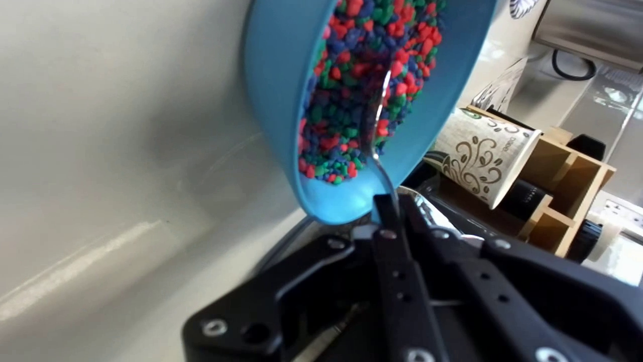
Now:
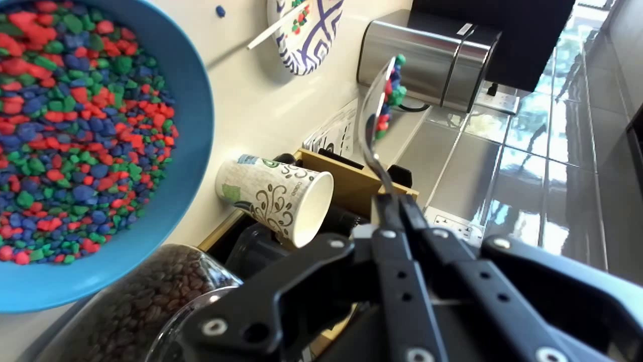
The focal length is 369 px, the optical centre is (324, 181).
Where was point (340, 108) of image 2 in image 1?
[508, 67]
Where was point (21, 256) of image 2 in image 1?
[310, 169]
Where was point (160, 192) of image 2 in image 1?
[405, 126]
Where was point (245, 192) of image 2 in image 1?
[442, 142]
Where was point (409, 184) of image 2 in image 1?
[599, 158]
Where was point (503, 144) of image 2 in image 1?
out of view
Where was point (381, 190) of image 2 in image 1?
[568, 160]
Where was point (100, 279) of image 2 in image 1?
[362, 205]
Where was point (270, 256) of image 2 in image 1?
[443, 213]
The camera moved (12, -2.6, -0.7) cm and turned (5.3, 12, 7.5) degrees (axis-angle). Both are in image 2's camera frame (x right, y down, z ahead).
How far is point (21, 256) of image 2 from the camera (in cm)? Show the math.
In image 1: (310, 169)
Lens distortion: small
Corrected for the turn = (310, 169) rotated by (-5.3, -12, -7.5) degrees = (232, 211)
Shift in x = 232 − 21 = 211 px
Pixels from centre = 232 − 324 = -92 px
Depth = (focal length × move right − pixels from centre × move ahead) ÷ shift = (369 × 12 − (-92) × (-0.7)) ÷ 211 = (4428 − 64.4) ÷ 211 = 4363.6 ÷ 211 = 20.7 cm
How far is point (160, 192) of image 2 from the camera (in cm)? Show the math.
In image 1: (405, 126)
Lens distortion: small
Corrected for the turn = (405, 126) rotated by (-5.3, -12, -7.5) degrees = (321, 157)
Shift in x = 321 − 160 = 161 px
Pixels from centre = 321 − 324 = -3 px
Depth = (focal length × move right − pixels from centre × move ahead) ÷ shift = (369 × 12 − (-3) × (-0.7)) ÷ 161 = (4428 − 2.1) ÷ 161 = 4425.9 ÷ 161 = 27.5 cm
